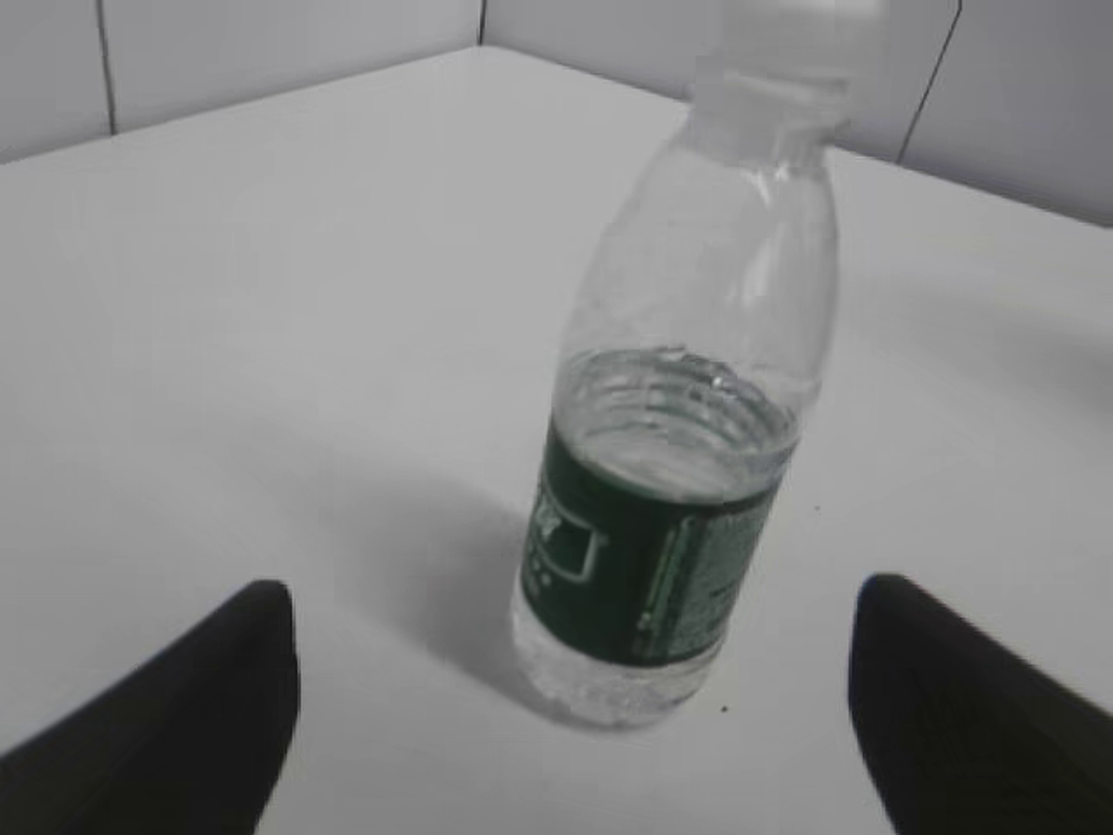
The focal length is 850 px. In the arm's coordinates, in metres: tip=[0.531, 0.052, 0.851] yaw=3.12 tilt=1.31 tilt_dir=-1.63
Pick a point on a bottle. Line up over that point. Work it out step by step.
Bottle: pixel (686, 470)
Spot straight below the gripper: below the picture
Error right in the picture ≈ 0.024 m
Error up in the picture ≈ 0.053 m
Picture right, in the arm's axes = (cos(yaw), sin(yaw)) = (cos(3.12), sin(3.12)) = (-1.000, 0.022)
Picture up, in the arm's axes = (-sin(yaw), cos(yaw)) = (-0.022, -1.000)
Move = error right × picture right + error up × picture up = 0.024 × (-1.000, 0.022) + 0.053 × (-0.022, -1.000) = (-0.025, -0.052) m
Target = tip + move = (0.531, 0.052) + (-0.025, -0.052) = (0.506, 0.000) m
Length of the move = √((-0.025)² + (-0.052)²) = 0.058 m
Already lined up (within 0.02 m)? 0.058 ≥ 0.02, so no
